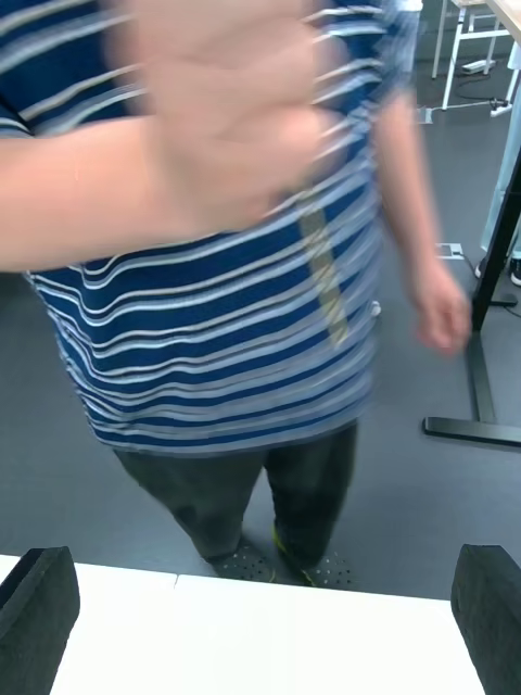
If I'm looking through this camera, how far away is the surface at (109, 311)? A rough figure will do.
about 0.4m
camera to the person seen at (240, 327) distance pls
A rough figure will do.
about 0.4m
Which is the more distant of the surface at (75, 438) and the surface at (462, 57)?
the surface at (462, 57)
